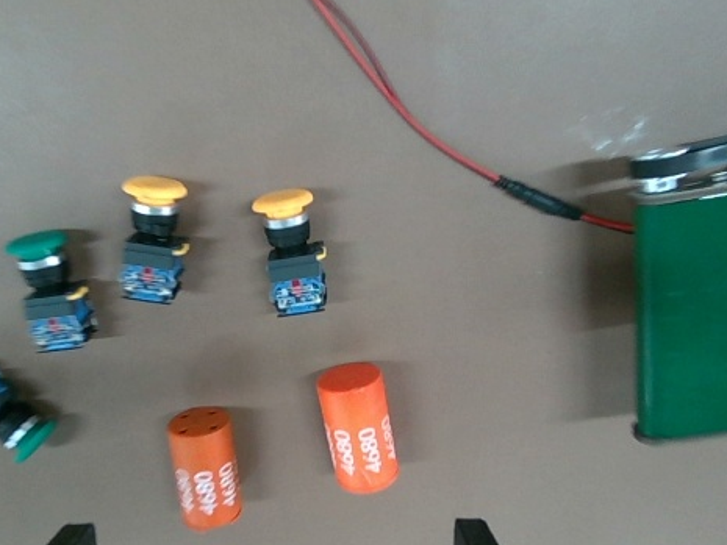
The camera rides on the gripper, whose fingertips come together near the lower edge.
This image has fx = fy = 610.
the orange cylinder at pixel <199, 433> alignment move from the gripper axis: 7.3 cm to the left and 4.9 cm down
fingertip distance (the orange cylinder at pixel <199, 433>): 26.9 cm
